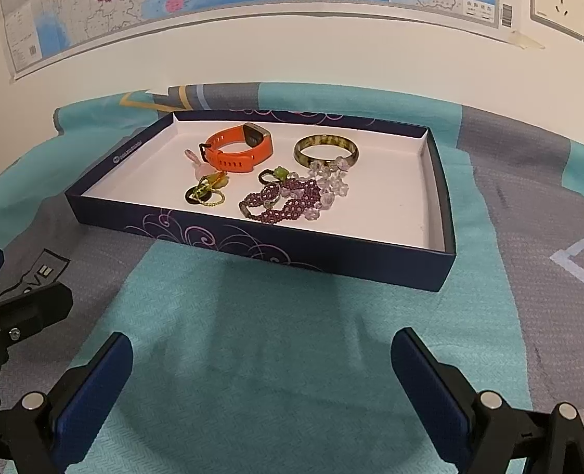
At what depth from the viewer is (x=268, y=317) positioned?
0.169m

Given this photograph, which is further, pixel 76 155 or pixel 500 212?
pixel 76 155

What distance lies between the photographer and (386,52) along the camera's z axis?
32.1cm

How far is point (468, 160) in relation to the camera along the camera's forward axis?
288 mm

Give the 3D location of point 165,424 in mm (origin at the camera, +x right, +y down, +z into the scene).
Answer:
(-57, 87, 121)

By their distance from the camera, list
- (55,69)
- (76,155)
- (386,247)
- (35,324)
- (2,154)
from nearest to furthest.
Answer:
(35,324) < (386,247) < (76,155) < (55,69) < (2,154)

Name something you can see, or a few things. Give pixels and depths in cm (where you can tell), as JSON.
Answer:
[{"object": "mottled green bangle", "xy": [326, 150]}, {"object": "orange watch", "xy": [240, 149]}, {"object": "shallow dark blue tray", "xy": [258, 245], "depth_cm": 19.2}, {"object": "purple bead bracelet", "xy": [284, 203]}]

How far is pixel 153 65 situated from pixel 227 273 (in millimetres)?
390

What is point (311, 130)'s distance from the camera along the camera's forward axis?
1.056 ft

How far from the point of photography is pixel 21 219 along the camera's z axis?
0.249 m

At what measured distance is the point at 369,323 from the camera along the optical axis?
16.4 centimetres

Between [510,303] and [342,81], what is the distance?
31.0 cm

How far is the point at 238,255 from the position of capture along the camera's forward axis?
0.205 m

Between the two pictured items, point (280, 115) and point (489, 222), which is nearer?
point (489, 222)

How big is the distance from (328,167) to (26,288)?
0.267 meters

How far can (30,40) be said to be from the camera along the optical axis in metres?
0.391

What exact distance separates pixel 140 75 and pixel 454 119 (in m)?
0.455

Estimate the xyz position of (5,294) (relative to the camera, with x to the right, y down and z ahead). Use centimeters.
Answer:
(-22.4, 4.5, 17.2)
